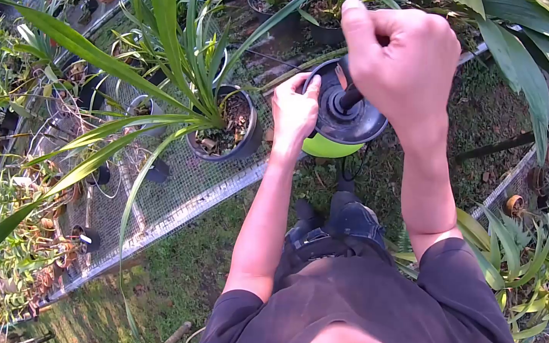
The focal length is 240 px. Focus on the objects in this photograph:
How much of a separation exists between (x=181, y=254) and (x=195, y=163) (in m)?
0.986

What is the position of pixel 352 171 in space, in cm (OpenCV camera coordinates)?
(45.7, 0.4, 133.5)

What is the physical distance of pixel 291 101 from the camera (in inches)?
13.22

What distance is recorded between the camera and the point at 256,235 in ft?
1.194

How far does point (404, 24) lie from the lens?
11.1 cm

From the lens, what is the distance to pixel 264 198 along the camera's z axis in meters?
0.357

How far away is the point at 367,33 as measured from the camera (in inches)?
4.86

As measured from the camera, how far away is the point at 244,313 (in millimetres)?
276

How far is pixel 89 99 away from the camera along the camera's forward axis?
1.772 ft

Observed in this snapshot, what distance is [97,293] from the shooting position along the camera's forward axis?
139.8 centimetres

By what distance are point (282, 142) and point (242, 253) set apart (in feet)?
0.643

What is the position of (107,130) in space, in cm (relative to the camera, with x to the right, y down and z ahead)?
(-20.8, -4.9, 23.5)

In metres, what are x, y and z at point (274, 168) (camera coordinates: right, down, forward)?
(0.000, -0.005, 0.347)

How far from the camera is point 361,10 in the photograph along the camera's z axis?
12.4 cm

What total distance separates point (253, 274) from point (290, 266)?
153mm

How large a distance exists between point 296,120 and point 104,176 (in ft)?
3.011
